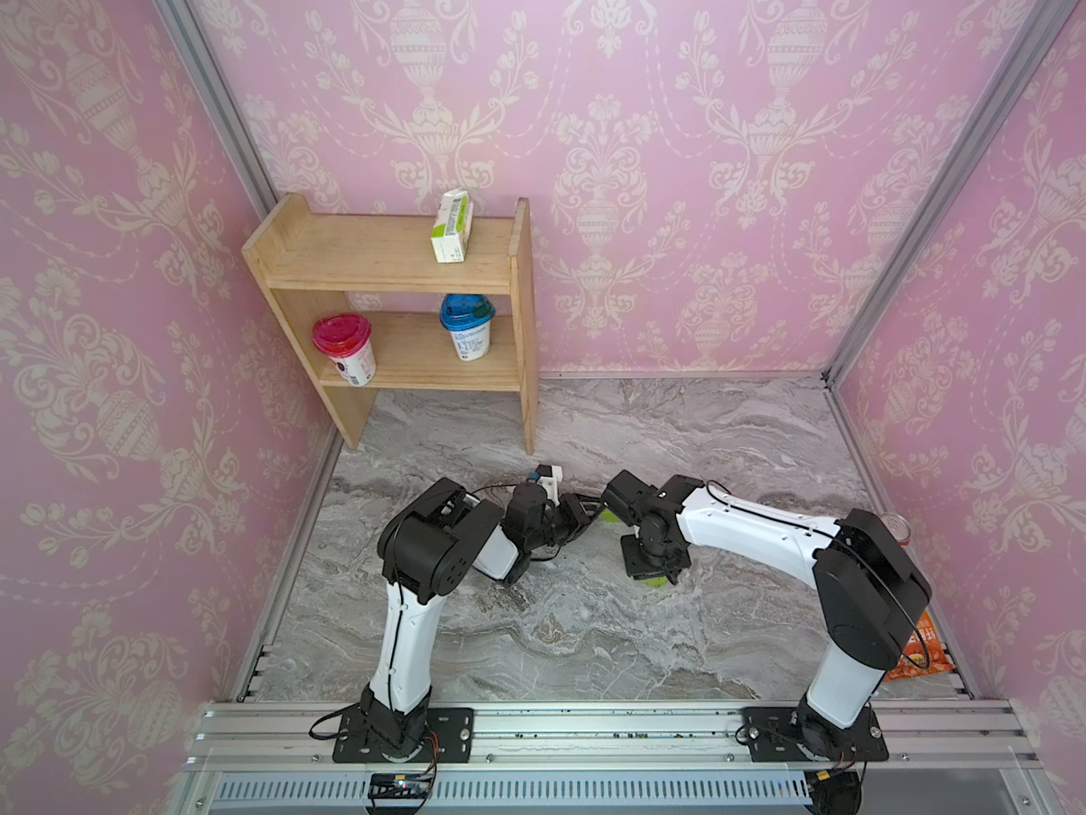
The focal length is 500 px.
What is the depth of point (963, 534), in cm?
87.0
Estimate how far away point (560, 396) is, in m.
1.192
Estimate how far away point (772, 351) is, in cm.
121.5
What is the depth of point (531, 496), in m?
0.817
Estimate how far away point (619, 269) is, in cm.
103.5
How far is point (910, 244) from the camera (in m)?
0.960
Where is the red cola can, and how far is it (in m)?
(899, 529), 0.845 m
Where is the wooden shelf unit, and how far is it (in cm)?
(365, 303), 110.6 cm
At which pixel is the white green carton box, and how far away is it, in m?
(449, 233), 0.765 m
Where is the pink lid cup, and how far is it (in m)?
(345, 337), 0.842 m
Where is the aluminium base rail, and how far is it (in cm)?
(598, 757), 74.3 cm
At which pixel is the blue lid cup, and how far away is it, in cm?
(467, 316), 88.9 cm
